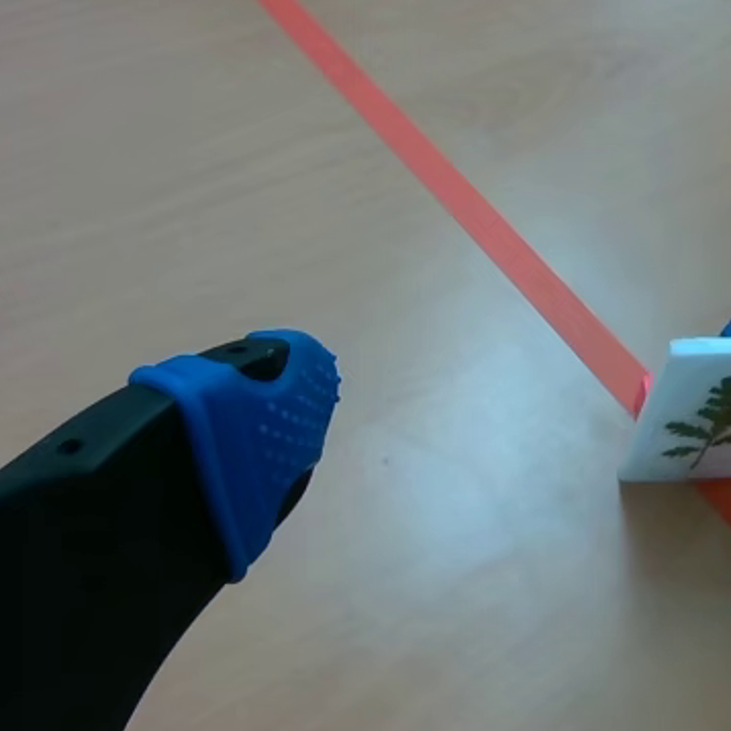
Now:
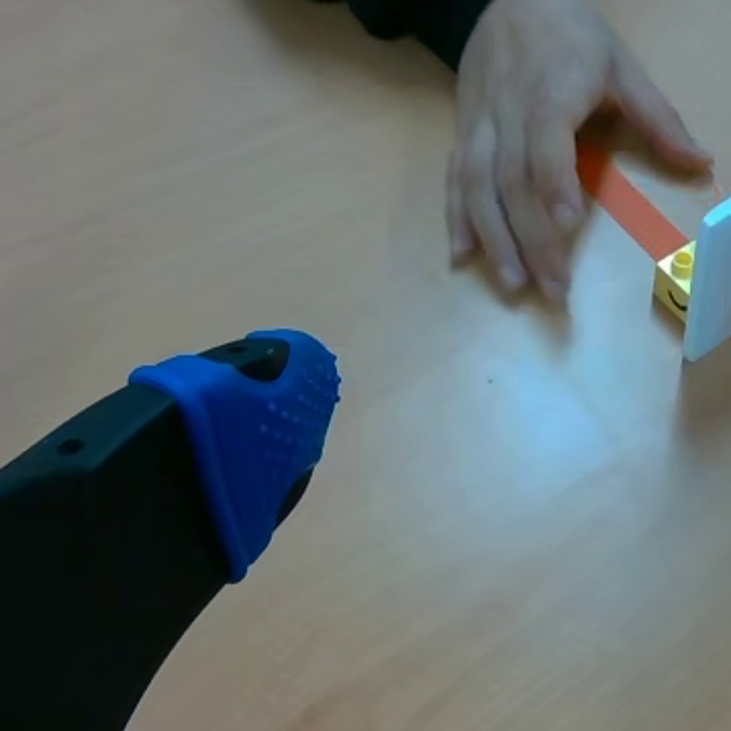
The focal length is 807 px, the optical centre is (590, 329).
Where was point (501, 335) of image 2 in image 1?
[405, 421]
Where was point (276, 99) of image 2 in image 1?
[191, 166]
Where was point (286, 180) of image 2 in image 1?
[193, 251]
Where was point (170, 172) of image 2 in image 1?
[69, 237]
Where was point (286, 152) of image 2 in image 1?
[196, 221]
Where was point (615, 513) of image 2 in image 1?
[513, 615]
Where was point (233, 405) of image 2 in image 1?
on the gripper
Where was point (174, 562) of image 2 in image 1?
on the gripper
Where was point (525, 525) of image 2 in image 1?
[417, 628]
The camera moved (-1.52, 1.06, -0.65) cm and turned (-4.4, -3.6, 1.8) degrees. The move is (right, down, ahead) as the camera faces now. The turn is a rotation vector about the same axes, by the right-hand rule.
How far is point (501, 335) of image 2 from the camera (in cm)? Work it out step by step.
Same point in image 1: (405, 421)
Lens distortion: small
With the camera's turn undone = (405, 421) rotated by (4.4, 3.6, -1.8) degrees = (461, 363)
Parallax in x = 461 - 501 = -40 px
Pixels from centre = 461 - 590 = -129 px
Depth = (focal length * move right - pixels from centre * move ahead) / parallax = (807 * (-1.52) - (-129) * (-0.65)) / (-40) = (-1226.64 - 83.85) / (-40) = -1310.49 / (-40) = 32.8 cm
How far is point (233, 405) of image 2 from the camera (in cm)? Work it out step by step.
Same point in image 1: it moves with the camera, so can't triangulate
Depth by eye: about 8.8 cm
